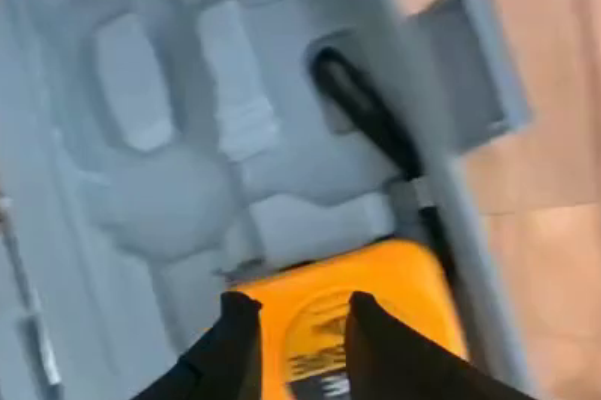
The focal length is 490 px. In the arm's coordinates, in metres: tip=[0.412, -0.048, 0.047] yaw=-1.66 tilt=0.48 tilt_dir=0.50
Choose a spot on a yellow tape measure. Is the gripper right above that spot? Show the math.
Yellow tape measure: pixel (310, 361)
Going straight down, the gripper lands at: (327, 310)
Gap right in the picture ≈ -0.005 m
Gap up in the picture ≈ -0.014 m
Picture right, in the arm's axes = (cos(yaw), sin(yaw)) = (cos(-1.66), sin(-1.66)) = (-0.089, -0.996)
Picture up, in the arm's axes = (-sin(yaw), cos(yaw)) = (0.996, -0.089)
Move = gap right · picture right + gap up · picture up = -0.005 · (-0.089, -0.996) + (-0.014) · (0.996, -0.089) = (-0.013, 0.006) m
New position = tip + move = (0.412, -0.048) + (-0.013, 0.006) = (0.399, -0.042) m
Length of the move = √((-0.013)² + 0.006²) = 0.014 m
Lined up (within 0.02 m)? 0.014 < 0.02, so yes
